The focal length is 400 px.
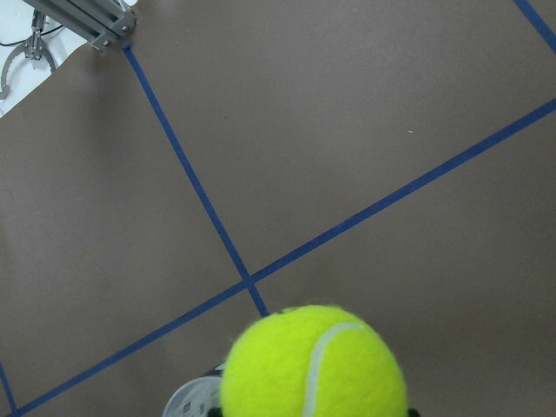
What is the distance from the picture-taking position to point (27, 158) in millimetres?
582

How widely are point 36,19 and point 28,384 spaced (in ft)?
2.002

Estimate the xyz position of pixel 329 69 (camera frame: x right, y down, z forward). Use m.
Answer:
(0.058, -0.156, 0.453)

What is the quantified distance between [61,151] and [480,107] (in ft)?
1.754

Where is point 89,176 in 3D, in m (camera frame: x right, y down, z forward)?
(-0.256, -0.041, 0.545)

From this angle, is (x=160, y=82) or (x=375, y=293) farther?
(x=160, y=82)

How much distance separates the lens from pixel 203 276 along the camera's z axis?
482 millimetres

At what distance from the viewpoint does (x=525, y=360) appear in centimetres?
37.4

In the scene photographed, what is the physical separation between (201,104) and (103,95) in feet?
0.498

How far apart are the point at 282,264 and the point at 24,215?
394 millimetres

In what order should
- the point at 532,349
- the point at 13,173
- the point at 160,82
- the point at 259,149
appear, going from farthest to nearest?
1. the point at 13,173
2. the point at 160,82
3. the point at 259,149
4. the point at 532,349

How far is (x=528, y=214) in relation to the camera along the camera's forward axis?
38.2 centimetres

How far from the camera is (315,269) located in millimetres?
441

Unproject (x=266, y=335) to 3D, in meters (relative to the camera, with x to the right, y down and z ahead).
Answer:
(-0.004, 0.045, 0.139)

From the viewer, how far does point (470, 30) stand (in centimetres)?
41.0

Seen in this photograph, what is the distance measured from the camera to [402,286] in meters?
0.412

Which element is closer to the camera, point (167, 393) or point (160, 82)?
point (167, 393)

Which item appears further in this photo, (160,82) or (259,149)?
(160,82)

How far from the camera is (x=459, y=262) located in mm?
397

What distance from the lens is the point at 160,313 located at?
1.631 ft

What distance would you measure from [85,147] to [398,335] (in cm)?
46.5

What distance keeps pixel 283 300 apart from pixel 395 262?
0.425ft

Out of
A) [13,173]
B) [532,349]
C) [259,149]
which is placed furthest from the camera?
[13,173]
